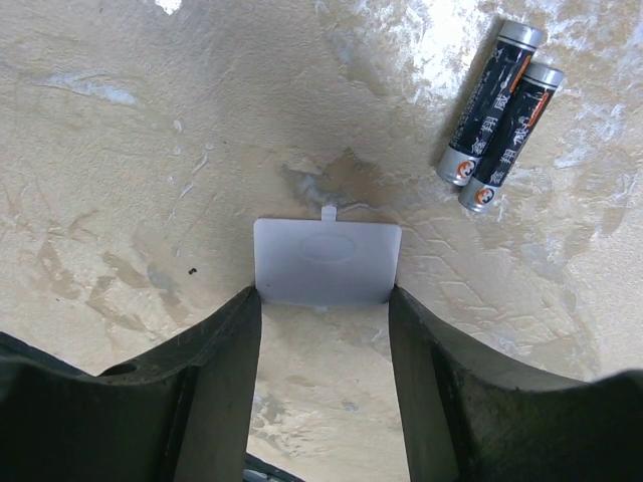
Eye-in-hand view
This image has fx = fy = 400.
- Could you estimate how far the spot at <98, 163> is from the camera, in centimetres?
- 12.0 centimetres
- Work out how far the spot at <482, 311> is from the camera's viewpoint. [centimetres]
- 15.6 centimetres
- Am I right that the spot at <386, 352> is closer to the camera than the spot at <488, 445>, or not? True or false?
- False
